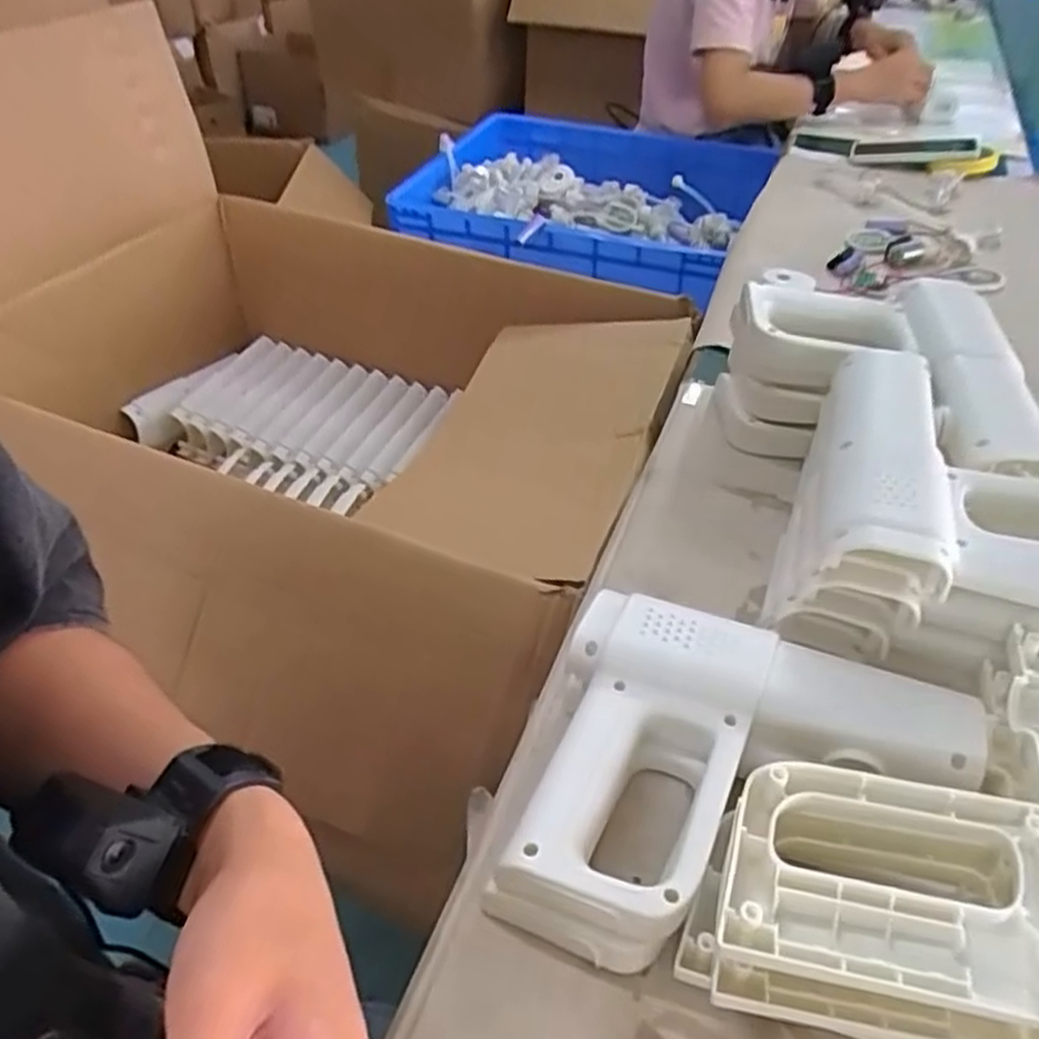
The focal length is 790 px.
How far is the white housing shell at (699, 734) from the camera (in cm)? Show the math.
Opposite edges: (567, 651), (980, 785)
True span ≈ 21.6 cm
Apparent span = sqrt((980 - 567)^2 + (785 - 651)^2) = 434 px
Distance from the camera = focal length * true span / apparent span = 790 * 21.6 / 434 = 39.3 cm
